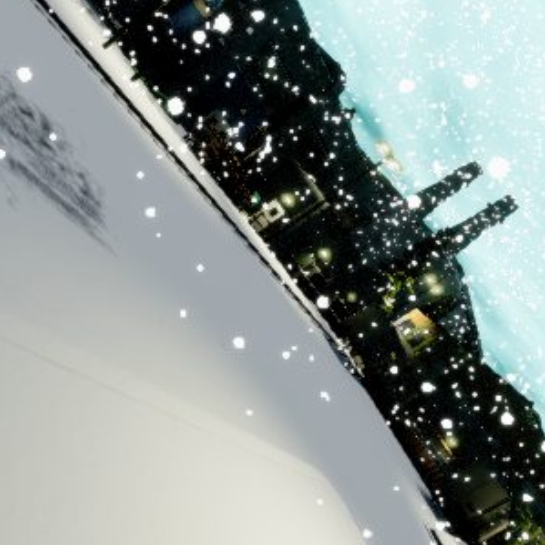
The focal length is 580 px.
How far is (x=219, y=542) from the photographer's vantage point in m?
6.00

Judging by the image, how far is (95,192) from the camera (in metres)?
11.0

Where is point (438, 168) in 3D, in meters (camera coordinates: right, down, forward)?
(2.25, -1.40, 8.23)

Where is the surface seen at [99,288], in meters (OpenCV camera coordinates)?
(-2.46, 0.25, 8.09)

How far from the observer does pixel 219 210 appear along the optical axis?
27.9 m

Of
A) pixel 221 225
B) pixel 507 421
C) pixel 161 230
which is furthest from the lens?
pixel 221 225

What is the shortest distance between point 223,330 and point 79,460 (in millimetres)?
8941

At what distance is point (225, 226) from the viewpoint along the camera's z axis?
26.9 meters

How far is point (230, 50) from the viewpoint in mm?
36612

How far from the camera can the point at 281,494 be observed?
29.3 ft

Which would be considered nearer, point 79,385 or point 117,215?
point 79,385

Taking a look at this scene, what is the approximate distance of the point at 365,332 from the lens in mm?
39753

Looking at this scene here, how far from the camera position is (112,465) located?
16.4 ft

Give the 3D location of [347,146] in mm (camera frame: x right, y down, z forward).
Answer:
(5835, -9938, 47757)

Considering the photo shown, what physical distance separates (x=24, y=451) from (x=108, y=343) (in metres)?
3.24

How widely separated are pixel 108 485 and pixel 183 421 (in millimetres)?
2387

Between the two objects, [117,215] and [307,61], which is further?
[307,61]

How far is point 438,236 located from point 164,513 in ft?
175

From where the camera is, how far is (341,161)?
160 feet

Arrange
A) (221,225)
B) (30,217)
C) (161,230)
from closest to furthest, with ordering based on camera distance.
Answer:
(30,217) → (161,230) → (221,225)

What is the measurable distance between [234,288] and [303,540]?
1077 centimetres

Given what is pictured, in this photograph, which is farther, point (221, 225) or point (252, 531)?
point (221, 225)

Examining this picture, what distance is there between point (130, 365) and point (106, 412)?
1.98 metres
